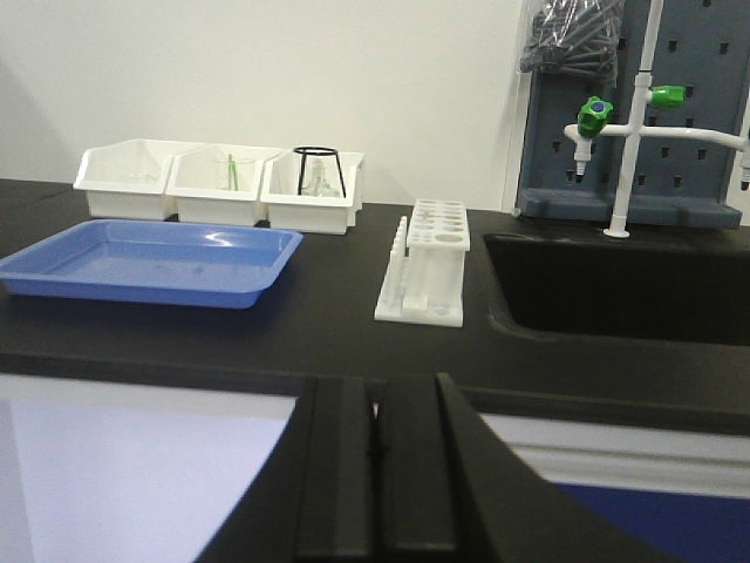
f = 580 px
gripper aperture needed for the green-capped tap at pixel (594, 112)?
4.1 centimeters

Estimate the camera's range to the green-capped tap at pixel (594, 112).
81.8 centimeters

